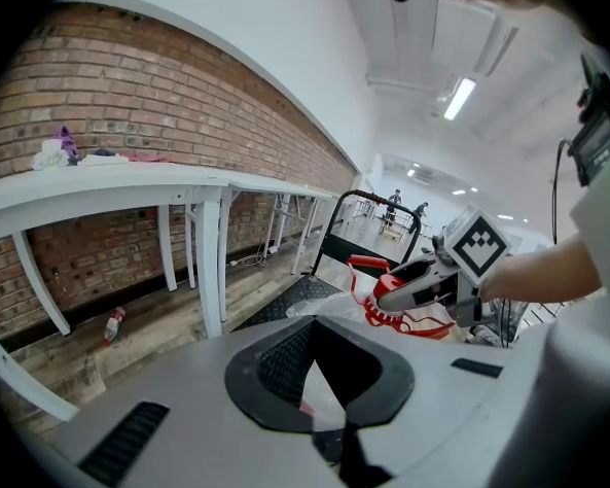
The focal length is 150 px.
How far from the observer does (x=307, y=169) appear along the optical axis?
172.7 centimetres

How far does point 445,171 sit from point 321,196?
373.1 centimetres

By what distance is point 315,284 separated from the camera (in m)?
1.027

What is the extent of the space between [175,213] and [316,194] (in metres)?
0.825

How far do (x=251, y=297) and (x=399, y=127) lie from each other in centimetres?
451.7

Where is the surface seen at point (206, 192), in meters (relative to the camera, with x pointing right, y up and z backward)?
(-0.248, 0.129, -0.342)

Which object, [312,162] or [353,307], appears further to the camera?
[312,162]

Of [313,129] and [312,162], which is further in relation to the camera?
[312,162]

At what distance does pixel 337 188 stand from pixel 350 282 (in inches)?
81.73

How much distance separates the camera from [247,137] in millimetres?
917

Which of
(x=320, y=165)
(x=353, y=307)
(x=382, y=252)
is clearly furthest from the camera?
(x=382, y=252)

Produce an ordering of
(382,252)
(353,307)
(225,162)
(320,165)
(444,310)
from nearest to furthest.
(353,307), (225,162), (444,310), (320,165), (382,252)

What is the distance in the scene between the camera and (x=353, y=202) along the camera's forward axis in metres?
3.500

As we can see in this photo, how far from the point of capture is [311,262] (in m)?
1.663

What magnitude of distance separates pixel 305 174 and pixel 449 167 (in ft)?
11.367

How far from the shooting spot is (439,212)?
4116mm

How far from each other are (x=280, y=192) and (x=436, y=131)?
4.351 m

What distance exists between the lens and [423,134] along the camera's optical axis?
259.1cm

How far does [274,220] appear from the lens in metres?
1.610

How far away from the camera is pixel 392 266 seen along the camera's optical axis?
31.25 inches

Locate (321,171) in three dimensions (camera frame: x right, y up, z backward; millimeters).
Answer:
(225, 1020, -2042)

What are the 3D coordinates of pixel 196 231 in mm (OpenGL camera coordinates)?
(-313, 37, -399)

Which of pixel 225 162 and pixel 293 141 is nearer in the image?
pixel 225 162
